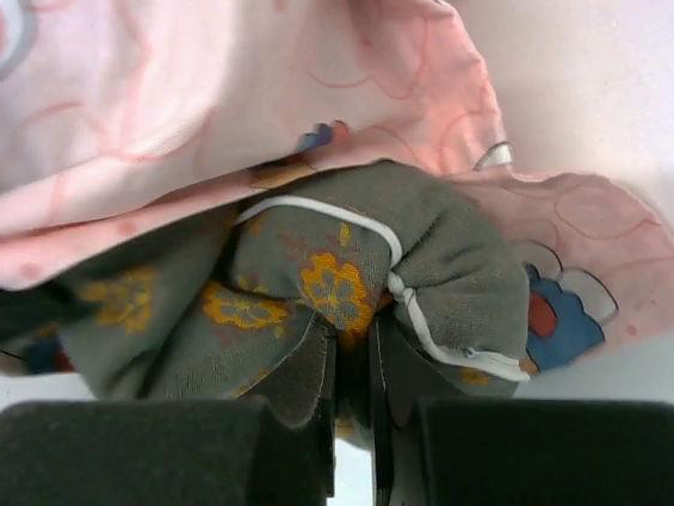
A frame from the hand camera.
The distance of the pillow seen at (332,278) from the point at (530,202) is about 3.8 in.
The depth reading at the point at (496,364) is 5.2 in.
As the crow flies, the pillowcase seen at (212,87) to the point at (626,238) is 6.4 in.
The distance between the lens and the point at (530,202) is 7.1 in.
